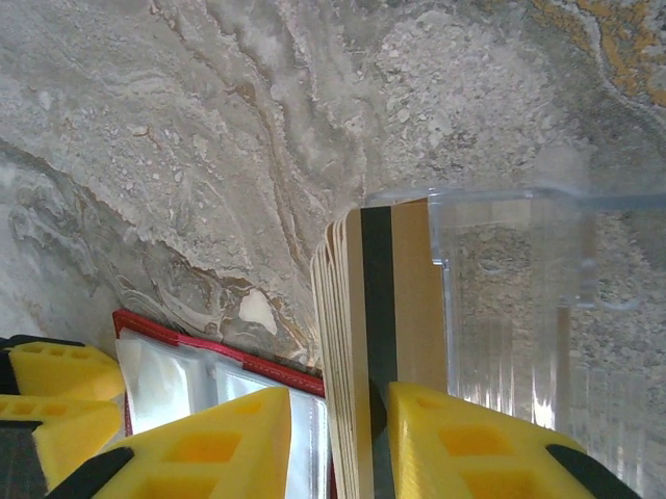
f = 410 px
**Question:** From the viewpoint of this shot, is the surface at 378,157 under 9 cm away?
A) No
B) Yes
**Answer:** A)

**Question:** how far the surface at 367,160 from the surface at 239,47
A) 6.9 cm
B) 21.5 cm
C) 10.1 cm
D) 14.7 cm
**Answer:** A)

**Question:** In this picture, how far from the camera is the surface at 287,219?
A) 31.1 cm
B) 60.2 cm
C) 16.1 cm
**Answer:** C)

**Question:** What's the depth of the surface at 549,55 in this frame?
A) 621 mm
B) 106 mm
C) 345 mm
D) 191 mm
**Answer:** B)

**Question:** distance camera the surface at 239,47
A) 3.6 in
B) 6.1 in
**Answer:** B)

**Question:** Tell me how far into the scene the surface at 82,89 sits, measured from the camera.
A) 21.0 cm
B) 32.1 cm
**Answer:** A)

